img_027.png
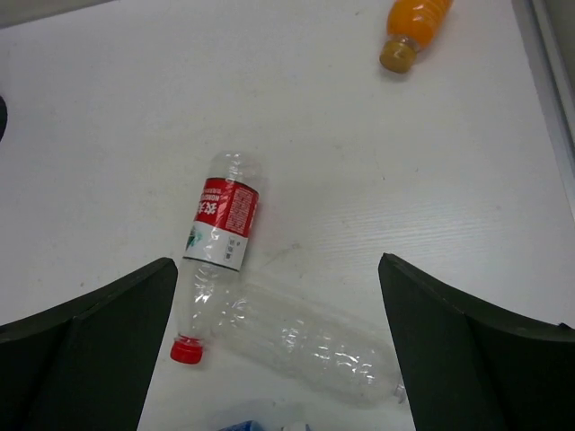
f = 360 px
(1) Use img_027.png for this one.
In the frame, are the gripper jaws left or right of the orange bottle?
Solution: left
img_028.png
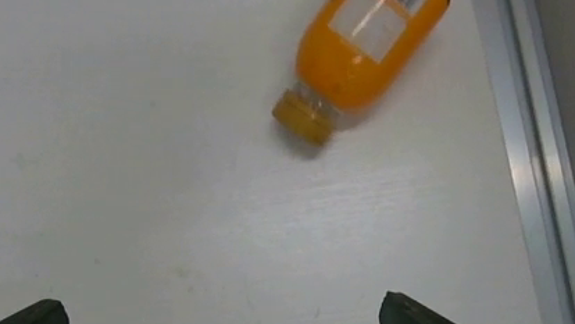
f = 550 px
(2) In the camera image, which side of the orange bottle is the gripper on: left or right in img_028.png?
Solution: left
